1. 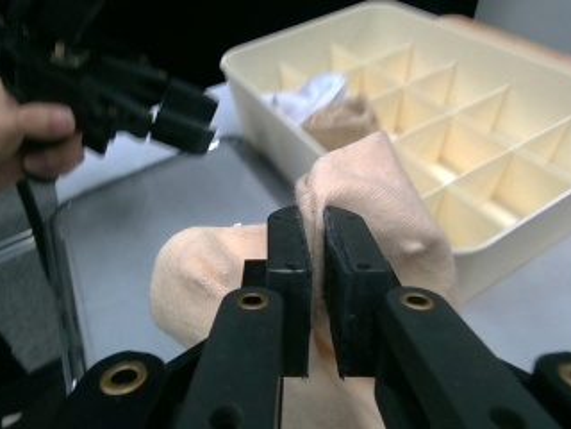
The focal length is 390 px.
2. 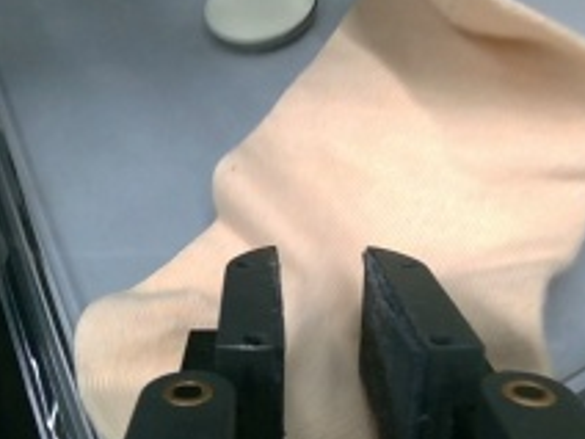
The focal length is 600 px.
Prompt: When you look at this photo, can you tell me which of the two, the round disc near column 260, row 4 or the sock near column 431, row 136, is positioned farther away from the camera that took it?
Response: round disc

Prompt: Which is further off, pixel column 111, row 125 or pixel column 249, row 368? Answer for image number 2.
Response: pixel column 111, row 125

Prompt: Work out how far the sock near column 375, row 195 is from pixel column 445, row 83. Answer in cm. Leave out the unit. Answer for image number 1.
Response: 31.7

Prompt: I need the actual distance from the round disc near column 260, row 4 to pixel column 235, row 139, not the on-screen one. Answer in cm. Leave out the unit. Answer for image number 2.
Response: 5.1

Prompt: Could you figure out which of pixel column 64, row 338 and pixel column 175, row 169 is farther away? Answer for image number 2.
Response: pixel column 175, row 169

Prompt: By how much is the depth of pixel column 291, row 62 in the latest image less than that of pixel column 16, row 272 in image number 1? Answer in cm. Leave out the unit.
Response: 101.0

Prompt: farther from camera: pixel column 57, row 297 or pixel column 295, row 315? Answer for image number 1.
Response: pixel column 57, row 297

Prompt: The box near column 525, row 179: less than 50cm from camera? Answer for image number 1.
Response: Yes.

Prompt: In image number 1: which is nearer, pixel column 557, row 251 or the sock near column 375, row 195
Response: sock near column 375, row 195

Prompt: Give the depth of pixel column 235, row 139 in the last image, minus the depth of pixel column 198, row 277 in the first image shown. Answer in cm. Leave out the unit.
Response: 4.8

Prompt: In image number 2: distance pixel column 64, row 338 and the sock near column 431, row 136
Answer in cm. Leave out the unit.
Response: 9.7

